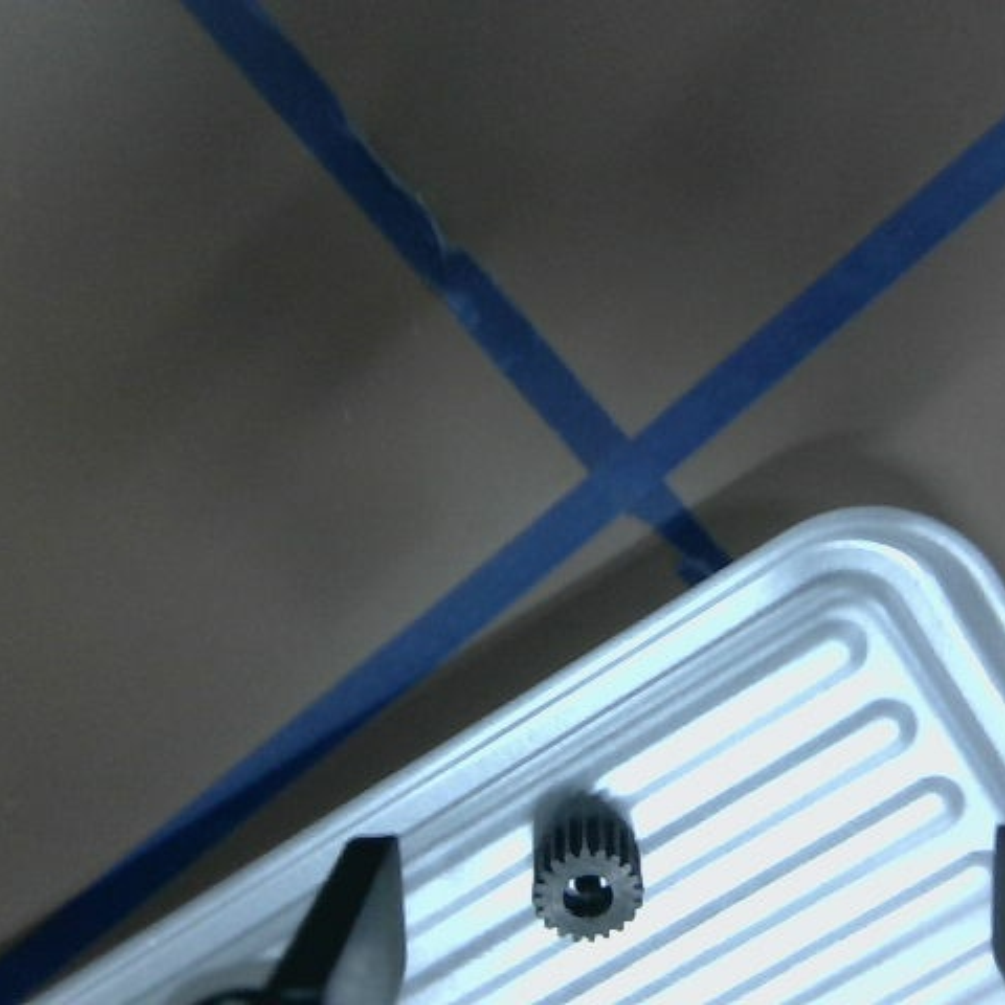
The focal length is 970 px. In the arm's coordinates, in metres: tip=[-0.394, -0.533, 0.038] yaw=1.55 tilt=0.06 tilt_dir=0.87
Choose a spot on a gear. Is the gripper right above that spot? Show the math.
Gear: at (589, 884)
Going straight down, the gripper lands at: (670, 763)
Offset right in the image ≈ -0.018 m
Offset up in the image ≈ -0.021 m
Image right, in the arm's axes = (cos(yaw), sin(yaw)) = (cos(1.55), sin(1.55)) = (0.021, 1.000)
Image up, in the arm's axes = (-sin(yaw), cos(yaw)) = (-1.000, 0.021)
Move = offset right × image right + offset up × image up = -0.018 × (0.021, 1.000) + (-0.021) × (-1.000, 0.021) = (0.021, -0.018) m
Target = tip + move = (-0.394, -0.533) + (0.021, -0.018) = (-0.373, -0.551) m
Distance to move = √(0.021² + (-0.018)²) = 0.028 m
Lined up (within 0.02 m)? 0.028 ≥ 0.02, so no
